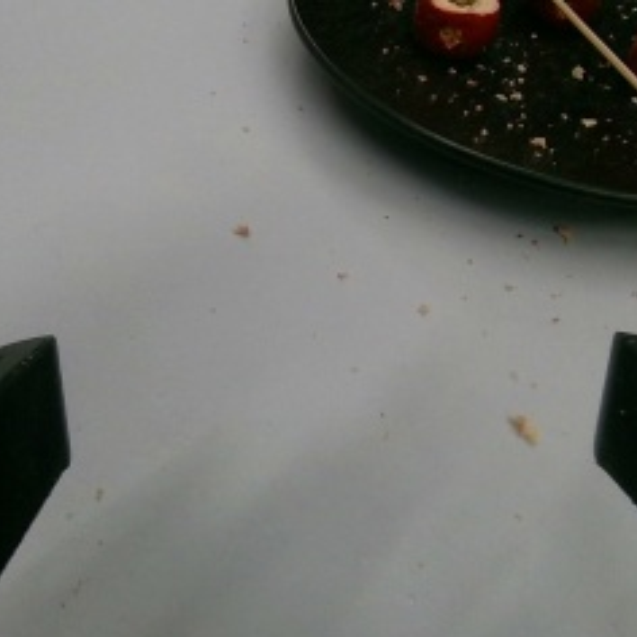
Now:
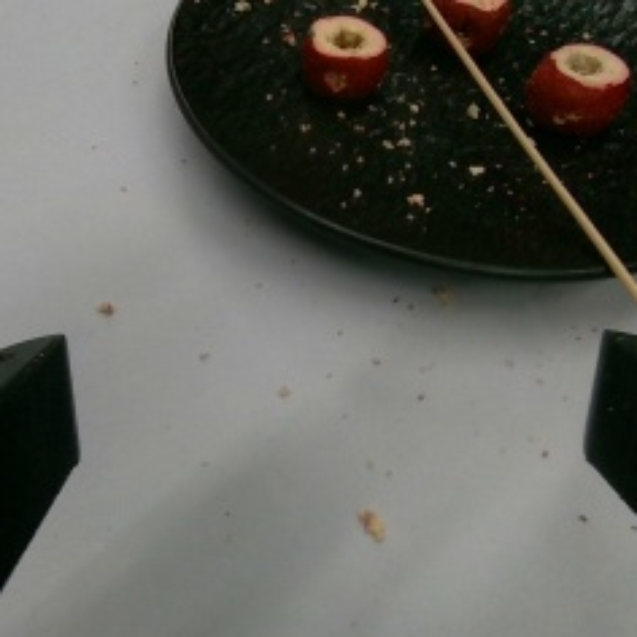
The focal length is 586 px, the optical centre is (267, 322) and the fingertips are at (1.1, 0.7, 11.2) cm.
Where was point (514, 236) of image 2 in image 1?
out of view
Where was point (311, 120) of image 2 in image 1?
[427, 72]
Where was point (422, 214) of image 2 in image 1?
[547, 153]
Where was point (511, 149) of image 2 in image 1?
[619, 106]
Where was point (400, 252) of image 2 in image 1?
[537, 177]
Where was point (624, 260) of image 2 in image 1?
out of view
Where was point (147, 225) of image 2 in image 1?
[271, 162]
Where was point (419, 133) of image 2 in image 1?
[529, 89]
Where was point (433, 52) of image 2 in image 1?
[532, 22]
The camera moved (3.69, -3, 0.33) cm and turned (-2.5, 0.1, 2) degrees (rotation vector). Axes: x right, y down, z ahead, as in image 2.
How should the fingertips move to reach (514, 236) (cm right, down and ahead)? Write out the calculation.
In image 1: out of view, so can't triangulate
Depth by eye: about 16.4 cm
Right of the camera = (x - centre x) * depth / focal length = (514 - 267) * 16.4 / 586 = 6.9 cm
Down from the camera = (y - centre y) * depth / focal length = (236 - 322) * 16.4 / 586 = -2.4 cm
Offset = (right, down, depth) - fingertips = (6.9, -2.4, 16.4) - (1.1, 0.7, 11.2) = (5.8, -3.1, 5.2) cm
If I closed now, would that point be between the fingertips? no
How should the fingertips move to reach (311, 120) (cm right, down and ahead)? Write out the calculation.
In image 1: (427, 72)
Lens distortion: small
With the camera's turn undone = (427, 72) rotated by (2.5, -0.1, -2) degrees = (420, 36)
Shift in x = 420 - 311 = 109 px
Pixels from centre = 420 - 267 = 153 px
Depth = (focal length * move right - pixels from centre * move ahead) / shift = (586 * 3.69 - 153 * 0.33) / 109 = (2162.34 - 50.49) / 109 = 2111.85 / 109 = 19.4 cm
Right of the camera = (x - centre x) * depth / focal length = (311 - 267) * 19.4 / 586 = 1.5 cm
Down from the camera = (y - centre y) * depth / focal length = (120 - 322) * 19.4 / 586 = -6.7 cm
Offset = (right, down, depth) - fingertips = (1.5, -6.7, 19.4) - (1.1, 0.7, 11.2) = (0.4, -7.4, 8.2) cm
If I closed now, would that point be between the fingertips? no
